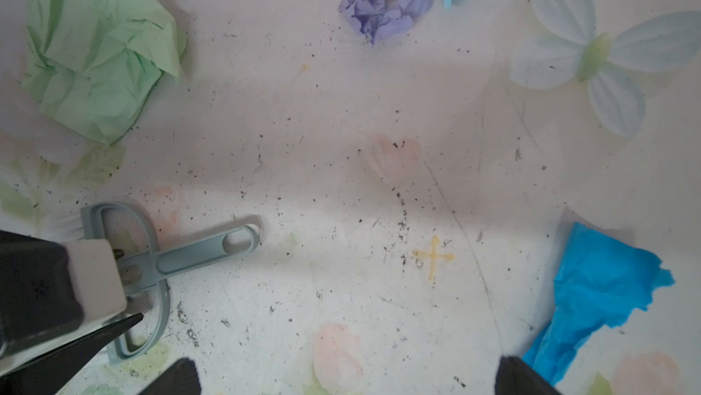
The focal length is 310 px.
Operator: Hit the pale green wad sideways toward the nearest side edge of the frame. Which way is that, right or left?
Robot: left
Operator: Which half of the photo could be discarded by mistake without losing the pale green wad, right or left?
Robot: right
